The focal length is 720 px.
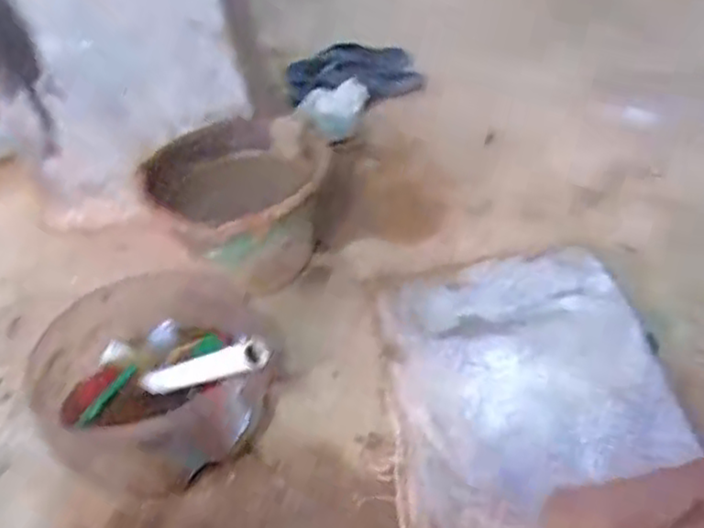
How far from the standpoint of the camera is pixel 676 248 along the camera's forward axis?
0.930 metres

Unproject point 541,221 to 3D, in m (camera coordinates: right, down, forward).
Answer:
(0.277, -0.062, 1.047)

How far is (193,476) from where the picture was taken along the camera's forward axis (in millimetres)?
746

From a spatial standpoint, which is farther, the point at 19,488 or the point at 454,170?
the point at 454,170

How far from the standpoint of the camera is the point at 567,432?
73.9cm

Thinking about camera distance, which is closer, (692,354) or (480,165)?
(692,354)

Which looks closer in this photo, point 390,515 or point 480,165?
point 390,515

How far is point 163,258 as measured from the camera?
3.203 ft

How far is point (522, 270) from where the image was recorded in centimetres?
89.9

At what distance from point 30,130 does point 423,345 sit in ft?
2.134

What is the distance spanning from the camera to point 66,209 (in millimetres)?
1117

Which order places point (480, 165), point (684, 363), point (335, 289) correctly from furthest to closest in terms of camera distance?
point (480, 165) > point (335, 289) > point (684, 363)

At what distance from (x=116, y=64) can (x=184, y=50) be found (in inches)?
3.83

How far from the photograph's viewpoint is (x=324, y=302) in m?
0.965

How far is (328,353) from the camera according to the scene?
2.810ft

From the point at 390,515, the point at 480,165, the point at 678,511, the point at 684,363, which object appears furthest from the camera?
the point at 480,165

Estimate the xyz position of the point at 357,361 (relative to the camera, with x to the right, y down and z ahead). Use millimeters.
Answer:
(6, 114, 837)

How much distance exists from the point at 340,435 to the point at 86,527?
27.2 cm

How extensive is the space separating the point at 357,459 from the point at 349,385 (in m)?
0.094

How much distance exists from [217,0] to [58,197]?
1.307 ft

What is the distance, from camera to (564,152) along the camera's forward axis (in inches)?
45.65

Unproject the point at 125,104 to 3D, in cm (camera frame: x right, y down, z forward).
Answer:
(-33.2, -23.3, 104.6)

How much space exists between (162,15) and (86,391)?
0.502m
